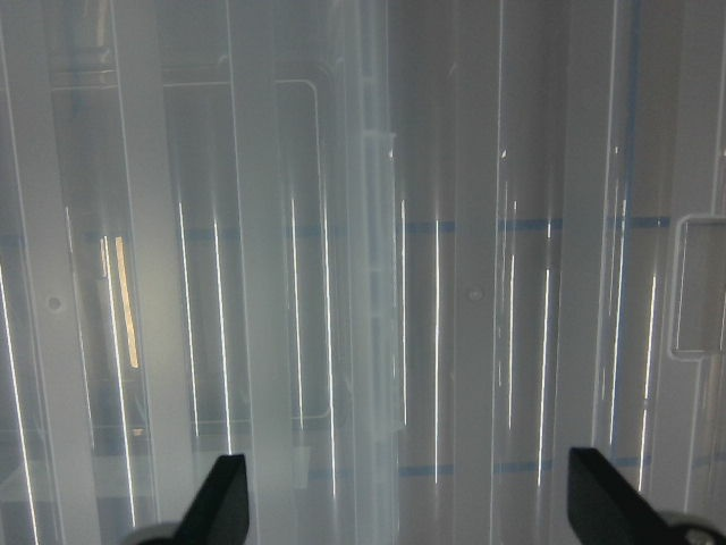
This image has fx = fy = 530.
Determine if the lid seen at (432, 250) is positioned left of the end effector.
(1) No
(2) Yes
(1) No
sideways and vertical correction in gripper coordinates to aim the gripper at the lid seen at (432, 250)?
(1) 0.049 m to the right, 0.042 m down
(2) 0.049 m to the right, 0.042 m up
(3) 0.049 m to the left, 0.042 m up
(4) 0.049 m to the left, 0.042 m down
(2) 0.049 m to the right, 0.042 m up
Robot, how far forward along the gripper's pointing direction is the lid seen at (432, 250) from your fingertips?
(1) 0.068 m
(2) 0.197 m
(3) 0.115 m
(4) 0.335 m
(4) 0.335 m
